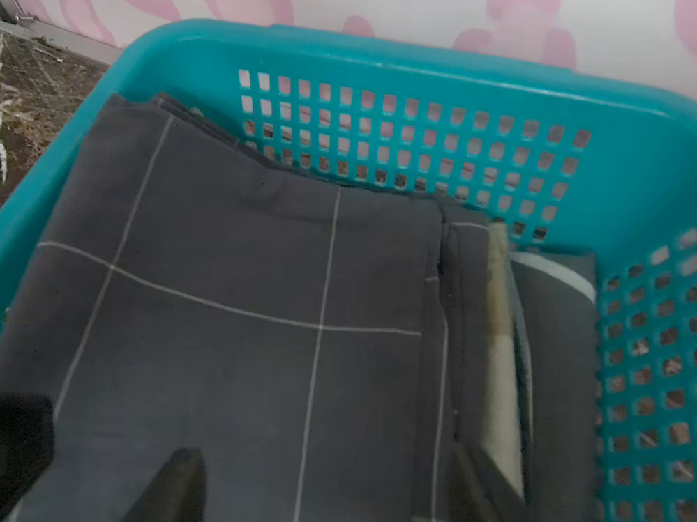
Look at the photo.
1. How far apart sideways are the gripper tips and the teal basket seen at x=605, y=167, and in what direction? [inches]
4.9 in right
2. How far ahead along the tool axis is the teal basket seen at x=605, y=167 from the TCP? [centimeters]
About 13.1 cm
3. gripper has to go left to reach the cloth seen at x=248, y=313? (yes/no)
Yes
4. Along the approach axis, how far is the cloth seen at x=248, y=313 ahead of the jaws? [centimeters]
About 8.6 cm
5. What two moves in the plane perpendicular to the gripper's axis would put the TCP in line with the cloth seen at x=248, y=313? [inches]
1.1 in left / 1.2 in down
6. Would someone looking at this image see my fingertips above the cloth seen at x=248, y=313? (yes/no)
No
